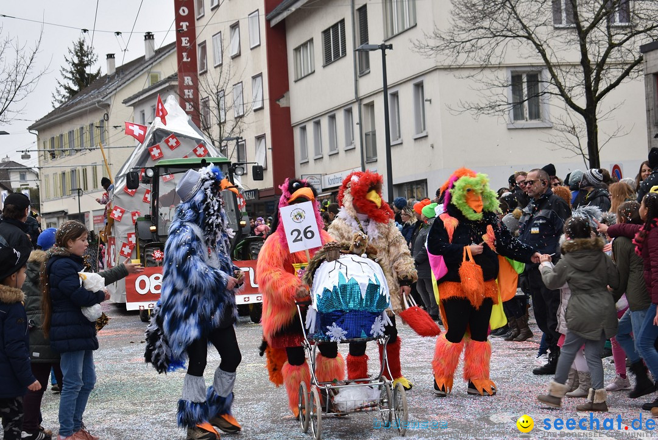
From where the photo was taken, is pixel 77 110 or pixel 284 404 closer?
pixel 284 404

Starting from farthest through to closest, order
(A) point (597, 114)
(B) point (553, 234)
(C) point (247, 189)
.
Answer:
(C) point (247, 189), (A) point (597, 114), (B) point (553, 234)

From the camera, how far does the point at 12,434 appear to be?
5.65 metres

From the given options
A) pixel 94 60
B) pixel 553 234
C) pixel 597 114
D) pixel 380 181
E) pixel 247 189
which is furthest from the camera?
pixel 94 60

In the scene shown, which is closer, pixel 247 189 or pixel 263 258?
pixel 263 258

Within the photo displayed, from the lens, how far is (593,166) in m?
17.7

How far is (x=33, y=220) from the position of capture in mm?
15648

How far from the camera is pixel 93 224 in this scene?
60.7 meters

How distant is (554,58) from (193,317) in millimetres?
20995

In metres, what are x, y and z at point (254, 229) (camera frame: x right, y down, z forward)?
(-1.55, 0.20, 17.59)

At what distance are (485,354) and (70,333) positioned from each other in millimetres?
3676

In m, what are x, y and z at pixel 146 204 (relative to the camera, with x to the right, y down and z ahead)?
(-3.94, -0.34, 18.33)

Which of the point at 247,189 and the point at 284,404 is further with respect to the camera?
the point at 247,189

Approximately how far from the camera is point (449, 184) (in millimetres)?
8016

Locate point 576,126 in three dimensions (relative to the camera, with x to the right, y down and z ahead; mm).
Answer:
(7167, -2713, 24625)

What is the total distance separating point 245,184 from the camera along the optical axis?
133 ft

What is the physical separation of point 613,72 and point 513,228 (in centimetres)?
1450

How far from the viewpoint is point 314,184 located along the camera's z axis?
24.6ft

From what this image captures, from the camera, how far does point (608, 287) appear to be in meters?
7.15

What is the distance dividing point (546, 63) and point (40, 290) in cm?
1420

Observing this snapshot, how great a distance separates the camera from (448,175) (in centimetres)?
2414

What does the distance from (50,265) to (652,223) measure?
15.2ft

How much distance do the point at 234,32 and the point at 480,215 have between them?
111 ft
